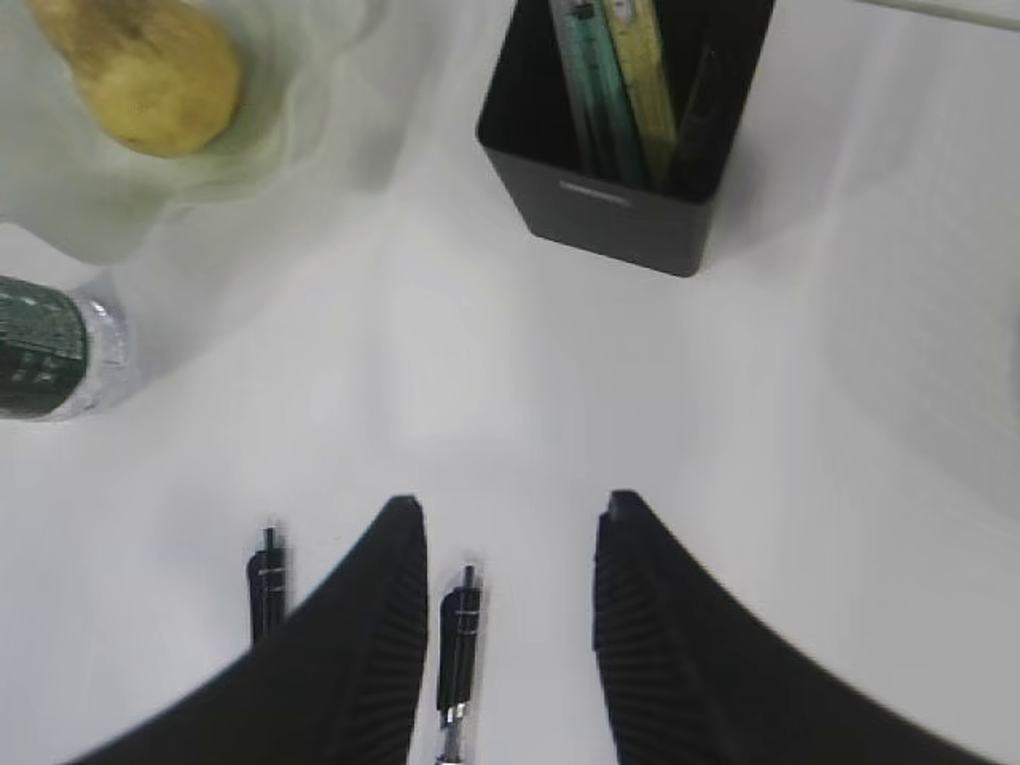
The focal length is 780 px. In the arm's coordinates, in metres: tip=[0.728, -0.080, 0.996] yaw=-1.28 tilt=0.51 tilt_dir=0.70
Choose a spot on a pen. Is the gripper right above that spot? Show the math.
Pen: at (462, 604)
Going straight down, the gripper lands at: (603, 433)
Offset right in the picture ≈ -0.056 m
Offset up in the picture ≈ -0.069 m
Picture right, in the arm's axes = (cos(yaw), sin(yaw)) = (cos(-1.28), sin(-1.28)) = (0.287, -0.958)
Picture up, in the arm's axes = (-sin(yaw), cos(yaw)) = (0.958, 0.287)
Move = offset right * picture right + offset up * picture up = -0.056 * (0.287, -0.958) + (-0.069) * (0.958, 0.287) = (-0.082, 0.034) m
Target = tip + move = (0.728, -0.080) + (-0.082, 0.034) = (0.646, -0.046) m
Distance to move = sqrt((-0.082)^2 + 0.034^2) = 0.089 m
Lined up (within 0.02 m)? 0.089 >= 0.02, so no
